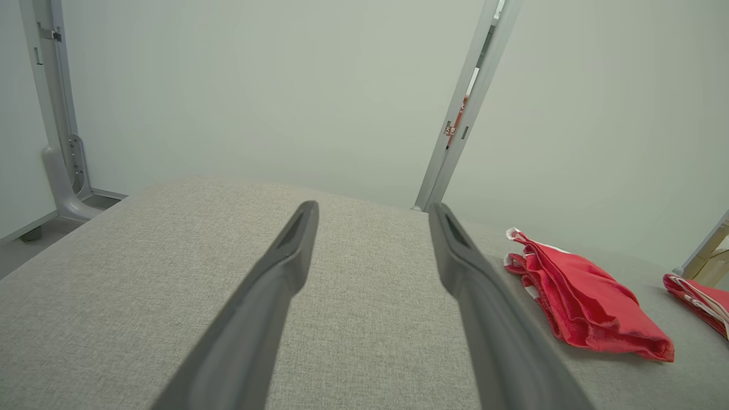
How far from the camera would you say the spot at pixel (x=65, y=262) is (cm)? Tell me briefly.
Roughly 25.3 centimetres.
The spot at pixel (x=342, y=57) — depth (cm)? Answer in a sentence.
I'd estimate 66.4 centimetres.
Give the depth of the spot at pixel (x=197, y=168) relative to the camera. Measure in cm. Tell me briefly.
About 77.8 centimetres from the camera.
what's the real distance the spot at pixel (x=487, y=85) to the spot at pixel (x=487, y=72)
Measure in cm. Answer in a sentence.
I get 3.0 centimetres.
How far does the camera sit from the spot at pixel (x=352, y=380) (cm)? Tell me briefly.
About 21.2 centimetres from the camera.
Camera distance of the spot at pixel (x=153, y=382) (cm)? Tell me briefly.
Estimated at 18.0 centimetres.
